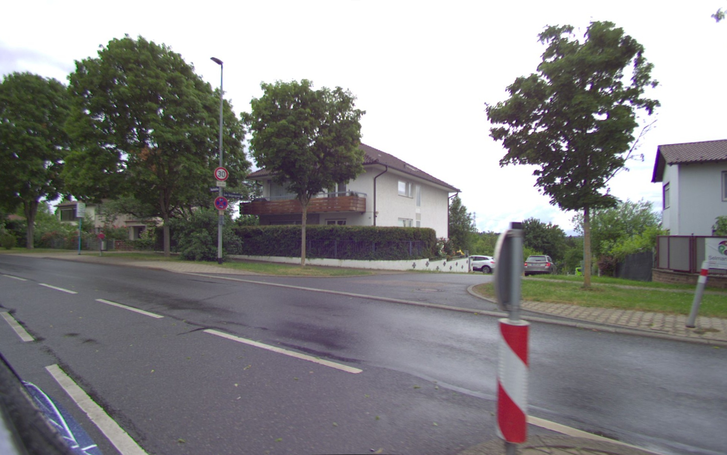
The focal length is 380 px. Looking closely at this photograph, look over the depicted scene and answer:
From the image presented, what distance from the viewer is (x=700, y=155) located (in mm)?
20669

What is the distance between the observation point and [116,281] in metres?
11.9

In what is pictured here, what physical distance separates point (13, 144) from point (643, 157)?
134ft

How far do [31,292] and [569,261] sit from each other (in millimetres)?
80463

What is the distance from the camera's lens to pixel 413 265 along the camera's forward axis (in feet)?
65.9

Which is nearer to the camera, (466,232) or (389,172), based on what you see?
(389,172)

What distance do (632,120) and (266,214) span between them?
23089 mm

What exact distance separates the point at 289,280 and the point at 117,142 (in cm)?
1270

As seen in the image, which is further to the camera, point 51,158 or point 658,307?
point 51,158

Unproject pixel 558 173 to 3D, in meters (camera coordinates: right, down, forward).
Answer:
(5.67, -1.45, 10.67)

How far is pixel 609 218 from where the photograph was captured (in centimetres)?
3233

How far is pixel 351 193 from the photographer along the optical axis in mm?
23584

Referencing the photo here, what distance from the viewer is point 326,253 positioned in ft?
68.4

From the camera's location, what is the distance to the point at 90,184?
62.3 ft

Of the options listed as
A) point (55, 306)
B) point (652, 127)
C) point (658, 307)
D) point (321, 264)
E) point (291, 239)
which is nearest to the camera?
point (658, 307)

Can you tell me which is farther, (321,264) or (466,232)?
(466,232)

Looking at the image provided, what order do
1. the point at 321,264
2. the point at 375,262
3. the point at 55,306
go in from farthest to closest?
the point at 321,264 > the point at 375,262 > the point at 55,306

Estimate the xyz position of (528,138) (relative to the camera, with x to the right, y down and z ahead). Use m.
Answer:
(4.94, -2.46, 10.94)

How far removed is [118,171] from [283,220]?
10.9 metres

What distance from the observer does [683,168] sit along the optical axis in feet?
69.0

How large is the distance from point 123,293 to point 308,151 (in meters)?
7.98

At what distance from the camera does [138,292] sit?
31.2 ft

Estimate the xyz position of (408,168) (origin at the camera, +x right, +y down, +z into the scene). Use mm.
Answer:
(4427, -4878, 33059)
